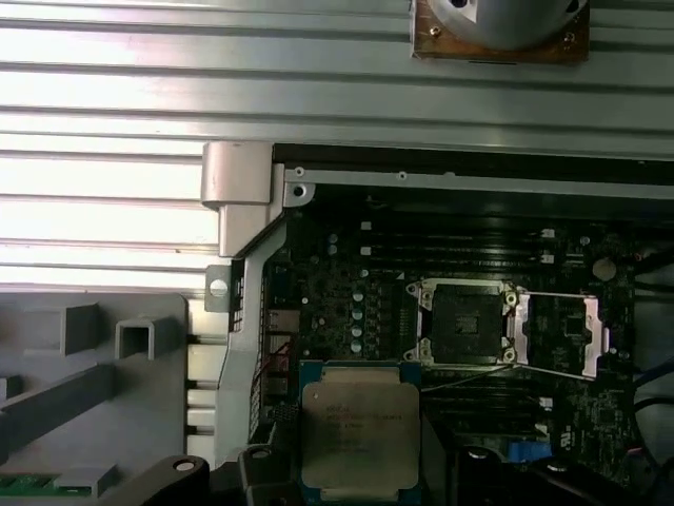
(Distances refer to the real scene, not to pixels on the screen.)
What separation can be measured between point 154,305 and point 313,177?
23.3 centimetres

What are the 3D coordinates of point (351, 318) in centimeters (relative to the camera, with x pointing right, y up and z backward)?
(1.3, -5.1, -34.7)

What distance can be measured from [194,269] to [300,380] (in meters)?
0.249

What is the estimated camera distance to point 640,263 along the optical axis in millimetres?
361

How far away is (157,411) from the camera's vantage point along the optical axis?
360 millimetres

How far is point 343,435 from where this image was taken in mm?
150

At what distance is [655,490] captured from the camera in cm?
34.3

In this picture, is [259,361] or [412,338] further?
[412,338]

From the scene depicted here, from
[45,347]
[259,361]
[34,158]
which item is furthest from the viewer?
[34,158]

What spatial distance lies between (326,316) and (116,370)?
190 millimetres

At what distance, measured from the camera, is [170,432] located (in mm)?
360

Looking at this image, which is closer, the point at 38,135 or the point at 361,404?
the point at 361,404

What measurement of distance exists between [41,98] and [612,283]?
529mm

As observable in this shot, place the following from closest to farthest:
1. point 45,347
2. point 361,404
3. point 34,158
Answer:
1. point 361,404
2. point 45,347
3. point 34,158

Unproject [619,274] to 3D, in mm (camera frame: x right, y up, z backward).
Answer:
(241, -15, -350)

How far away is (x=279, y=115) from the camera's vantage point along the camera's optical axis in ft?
1.234

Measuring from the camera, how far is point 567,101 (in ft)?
1.243

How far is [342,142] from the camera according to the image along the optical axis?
1.234 ft

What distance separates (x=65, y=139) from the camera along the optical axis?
14.77 inches

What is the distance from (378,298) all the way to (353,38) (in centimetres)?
23.7

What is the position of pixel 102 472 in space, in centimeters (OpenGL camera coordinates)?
(-19.5, -18.0, -34.6)

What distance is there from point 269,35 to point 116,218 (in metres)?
0.216
